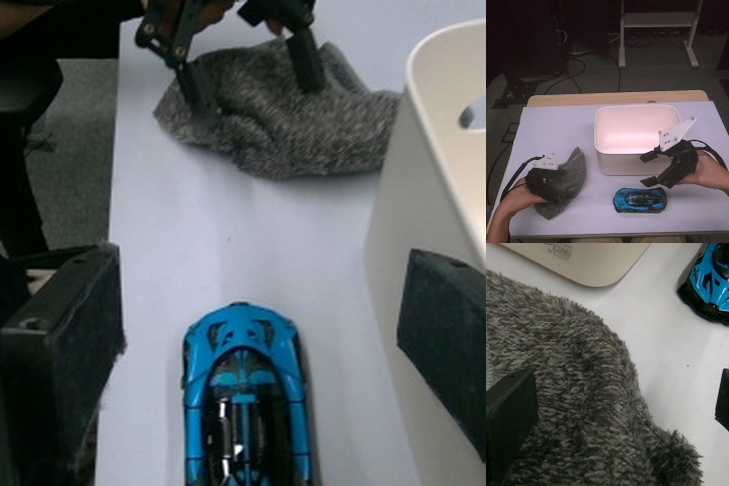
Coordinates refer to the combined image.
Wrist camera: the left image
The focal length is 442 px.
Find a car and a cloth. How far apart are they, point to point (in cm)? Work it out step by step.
Car: at (246, 404), depth ≈ 22.1 cm
Cloth: at (276, 112), depth ≈ 30.6 cm
Gap in the image plane ≈ 17.4 cm
Depth gap = 30.6 - 22.1 = 8.5 cm
Total distance = √(gap in the image plane² + depth gap²) = √(17.4² + 8.5²) = 19.4 cm
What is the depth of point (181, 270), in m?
0.302
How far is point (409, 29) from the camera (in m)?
0.422
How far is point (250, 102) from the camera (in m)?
0.314
